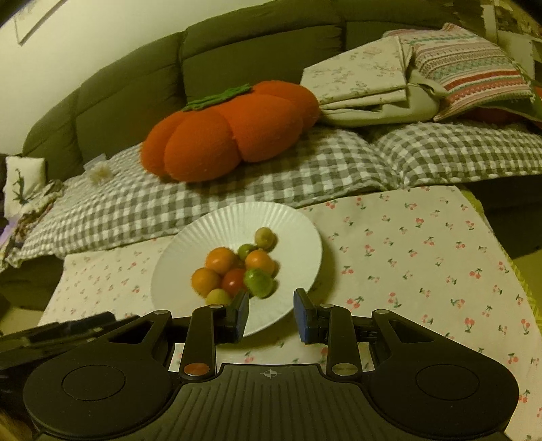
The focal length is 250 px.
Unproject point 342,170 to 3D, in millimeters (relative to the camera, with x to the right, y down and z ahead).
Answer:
(110, -101, 378)

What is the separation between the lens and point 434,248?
0.267m

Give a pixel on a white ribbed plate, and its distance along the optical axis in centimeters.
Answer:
[210, 237], 35.2 centimeters

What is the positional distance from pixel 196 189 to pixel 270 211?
0.156 metres

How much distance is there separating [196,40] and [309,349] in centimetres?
99.5

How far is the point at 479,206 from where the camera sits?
321 millimetres

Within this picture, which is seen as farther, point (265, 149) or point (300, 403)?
point (265, 149)

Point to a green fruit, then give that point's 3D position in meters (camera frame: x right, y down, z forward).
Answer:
(259, 282), at (-0.013, 0.049, 0.255)

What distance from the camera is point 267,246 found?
1.029 feet

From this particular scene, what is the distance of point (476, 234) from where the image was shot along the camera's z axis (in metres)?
0.251

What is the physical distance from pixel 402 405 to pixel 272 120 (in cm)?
38.3

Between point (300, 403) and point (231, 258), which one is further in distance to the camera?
point (231, 258)

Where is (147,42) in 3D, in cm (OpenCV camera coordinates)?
(-54.9, -84.6, 77.1)

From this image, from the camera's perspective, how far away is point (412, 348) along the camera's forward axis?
0.198 feet

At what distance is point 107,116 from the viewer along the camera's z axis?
31.19 inches

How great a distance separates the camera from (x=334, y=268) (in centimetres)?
29.3

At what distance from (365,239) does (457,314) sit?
154mm

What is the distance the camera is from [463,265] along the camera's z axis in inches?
9.27

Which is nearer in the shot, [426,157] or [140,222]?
[426,157]

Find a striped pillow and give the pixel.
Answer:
(467,68)
